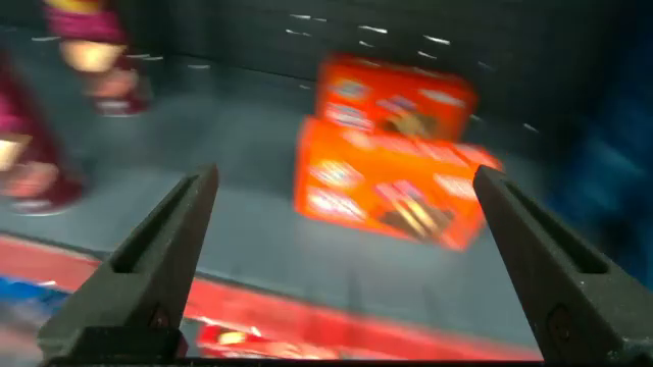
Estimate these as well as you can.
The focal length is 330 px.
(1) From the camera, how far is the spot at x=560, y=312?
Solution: 7.8 cm.
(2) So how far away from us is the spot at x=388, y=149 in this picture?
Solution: 29.8 cm.
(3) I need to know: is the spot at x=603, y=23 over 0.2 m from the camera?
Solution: Yes.
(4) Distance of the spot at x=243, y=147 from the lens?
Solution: 42.8 cm.
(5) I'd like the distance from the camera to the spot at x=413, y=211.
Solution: 32.9 cm.
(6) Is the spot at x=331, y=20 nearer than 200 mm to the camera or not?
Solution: No.
